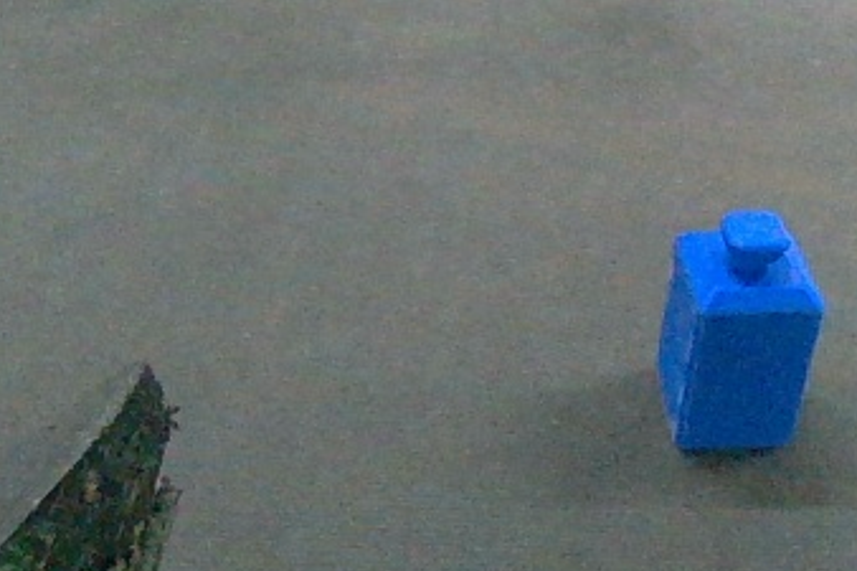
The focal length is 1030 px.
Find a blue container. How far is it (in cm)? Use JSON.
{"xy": [744, 310], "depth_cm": 35.6}
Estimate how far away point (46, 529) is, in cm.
7.8
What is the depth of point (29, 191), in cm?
53.6
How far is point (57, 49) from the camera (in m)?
0.691
